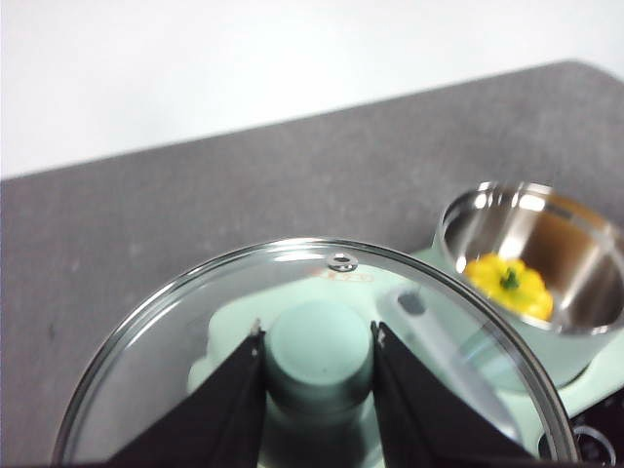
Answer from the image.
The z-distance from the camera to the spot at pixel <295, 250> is 20 cm.
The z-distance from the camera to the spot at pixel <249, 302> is 18 cm.
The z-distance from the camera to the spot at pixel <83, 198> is 58 cm.
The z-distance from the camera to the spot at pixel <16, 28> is 49 cm.
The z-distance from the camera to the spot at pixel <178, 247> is 52 cm.
